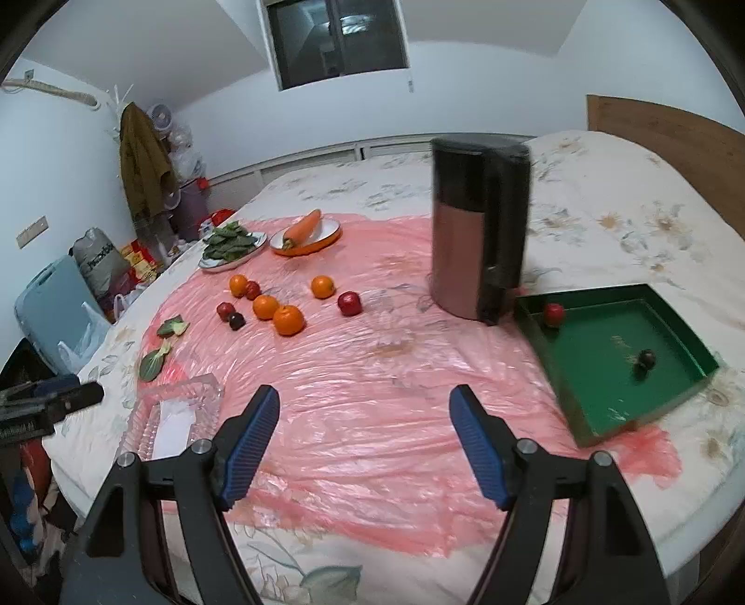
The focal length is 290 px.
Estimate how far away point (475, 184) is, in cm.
27.4
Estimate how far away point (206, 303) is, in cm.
48.7
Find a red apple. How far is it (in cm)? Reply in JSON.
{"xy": [350, 303], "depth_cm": 39.7}
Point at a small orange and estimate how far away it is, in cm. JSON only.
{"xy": [288, 320], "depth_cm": 38.3}
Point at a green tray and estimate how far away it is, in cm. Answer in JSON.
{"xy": [588, 358], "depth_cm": 26.9}
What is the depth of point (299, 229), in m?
0.604
